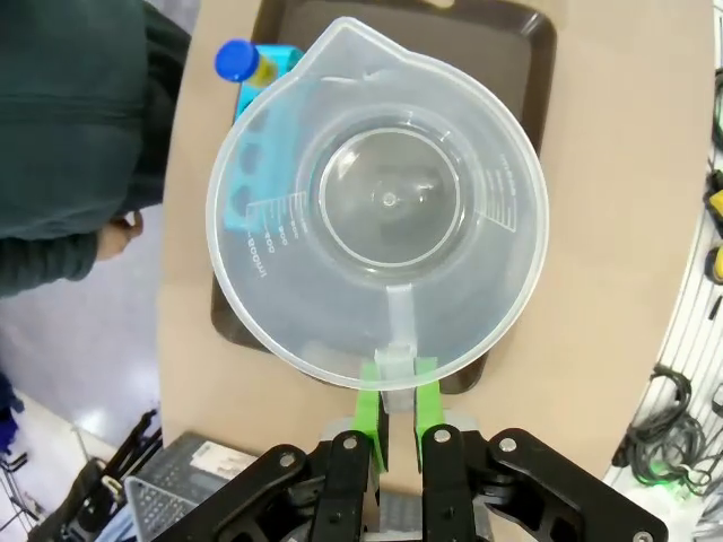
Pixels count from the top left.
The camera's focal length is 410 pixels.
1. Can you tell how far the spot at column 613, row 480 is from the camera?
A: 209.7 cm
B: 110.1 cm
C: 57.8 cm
C
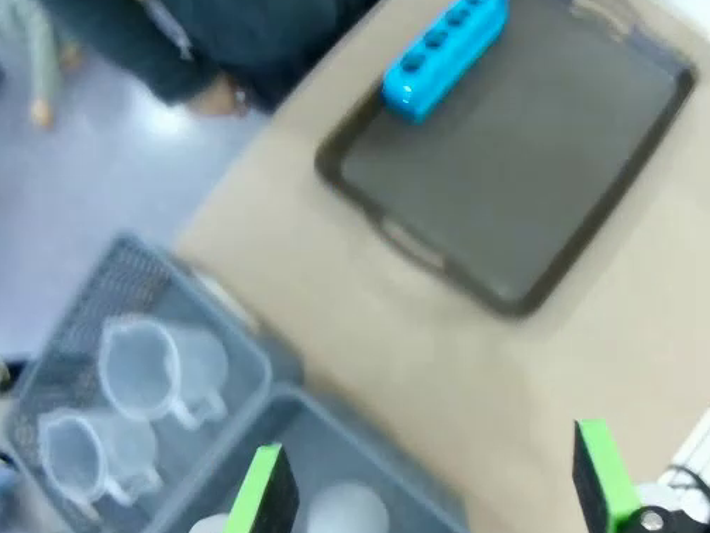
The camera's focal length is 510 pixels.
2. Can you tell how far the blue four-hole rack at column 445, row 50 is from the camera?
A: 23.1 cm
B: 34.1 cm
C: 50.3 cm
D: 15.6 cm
C
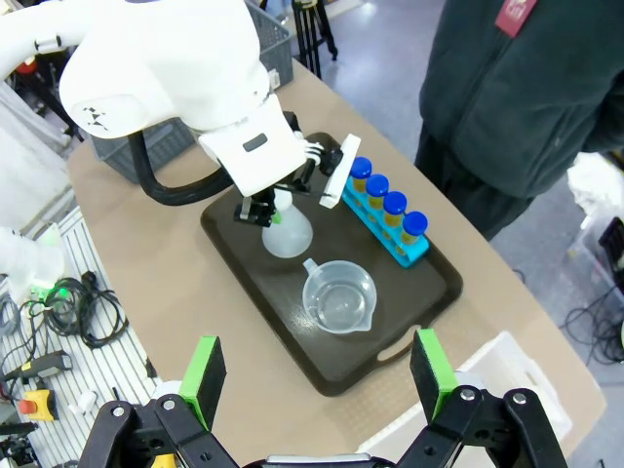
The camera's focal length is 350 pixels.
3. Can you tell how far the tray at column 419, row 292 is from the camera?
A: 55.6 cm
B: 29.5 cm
A
